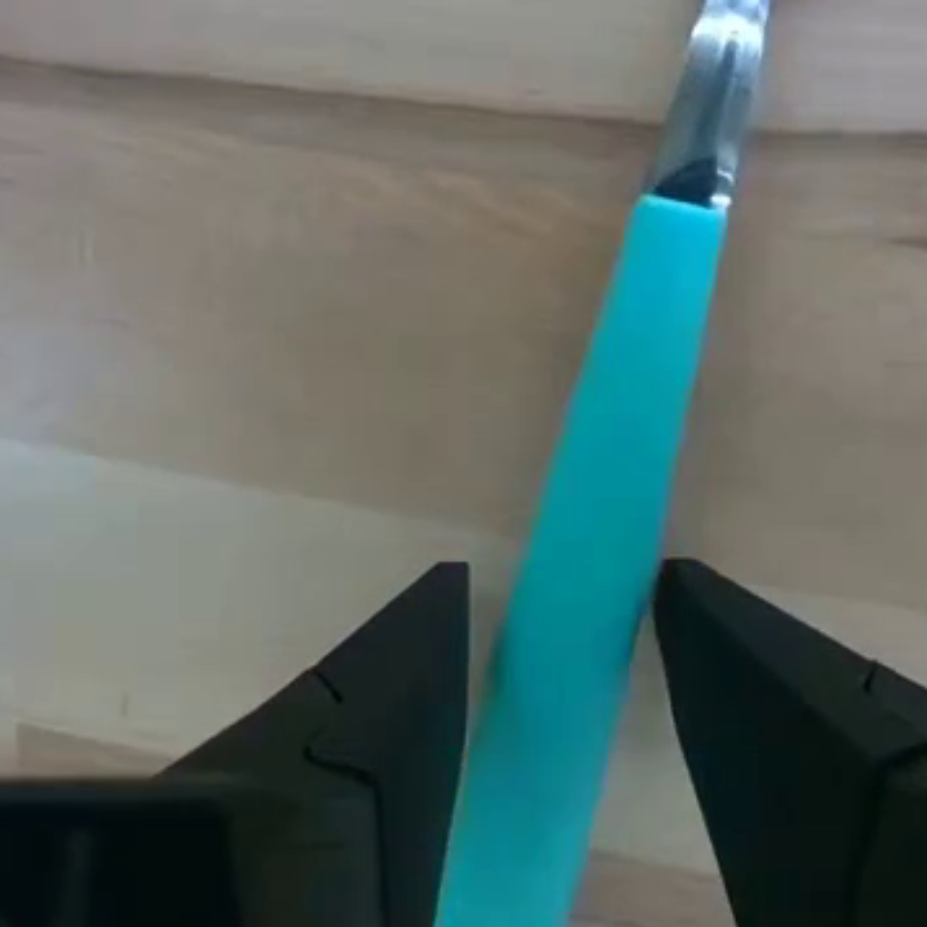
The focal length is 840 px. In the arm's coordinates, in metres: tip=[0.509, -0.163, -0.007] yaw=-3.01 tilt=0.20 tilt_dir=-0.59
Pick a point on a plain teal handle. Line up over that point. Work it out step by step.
Plain teal handle: at (537, 765)
Spot straight below the gripper: (586, 610)
Offset right in the picture ≈ -0.005 m
Offset up in the picture ≈ -0.012 m
Picture right, in the arm's axes = (cos(yaw), sin(yaw)) = (cos(-3.01), sin(-3.01)) = (-0.991, -0.131)
Picture up, in the arm's axes = (-sin(yaw), cos(yaw)) = (0.131, -0.991)
Move = offset right × picture right + offset up × picture up = -0.005 × (-0.991, -0.131) + (-0.012) × (0.131, -0.991) = (0.003, 0.013) m
New position = tip + move = (0.509, -0.163) + (0.003, 0.013) = (0.512, -0.150) m
Length of the move = √(0.003² + 0.013²) = 0.013 m
Lined up to begin with (within 0.02 m)? 0.013 < 0.02, so yes
